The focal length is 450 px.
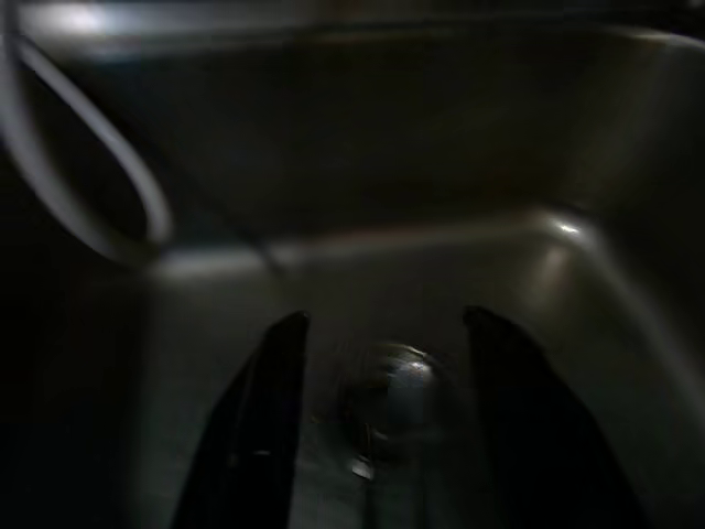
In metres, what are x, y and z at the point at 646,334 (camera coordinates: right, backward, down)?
(0.222, -0.334, 0.058)

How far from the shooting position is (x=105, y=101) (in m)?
0.236

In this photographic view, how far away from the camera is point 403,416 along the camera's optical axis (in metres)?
0.318

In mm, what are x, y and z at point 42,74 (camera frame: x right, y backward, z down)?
(-148, -213, -87)

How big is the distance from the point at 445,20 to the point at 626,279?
0.820 feet

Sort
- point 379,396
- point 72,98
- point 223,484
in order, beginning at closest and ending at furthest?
point 223,484, point 72,98, point 379,396

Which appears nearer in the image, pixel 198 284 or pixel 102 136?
pixel 102 136

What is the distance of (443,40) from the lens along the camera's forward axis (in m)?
0.244

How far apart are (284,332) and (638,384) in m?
0.320

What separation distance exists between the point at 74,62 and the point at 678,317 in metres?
0.413

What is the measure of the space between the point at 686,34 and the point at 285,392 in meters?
0.315

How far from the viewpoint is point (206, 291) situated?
1.181 feet

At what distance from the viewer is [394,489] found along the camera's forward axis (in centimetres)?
28.9

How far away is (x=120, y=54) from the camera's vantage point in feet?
0.727

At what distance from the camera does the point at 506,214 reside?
0.384 m

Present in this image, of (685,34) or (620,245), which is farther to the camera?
(620,245)

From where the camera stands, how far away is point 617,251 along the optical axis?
0.359 metres

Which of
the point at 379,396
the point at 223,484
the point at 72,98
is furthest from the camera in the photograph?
the point at 379,396

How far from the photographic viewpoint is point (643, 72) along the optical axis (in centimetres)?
27.4

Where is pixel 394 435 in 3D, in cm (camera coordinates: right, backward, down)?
(3.0, -31.1, 12.4)

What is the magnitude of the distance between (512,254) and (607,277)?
0.075 m

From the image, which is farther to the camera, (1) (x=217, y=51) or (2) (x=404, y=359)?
(2) (x=404, y=359)

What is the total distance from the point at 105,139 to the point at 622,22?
300 mm
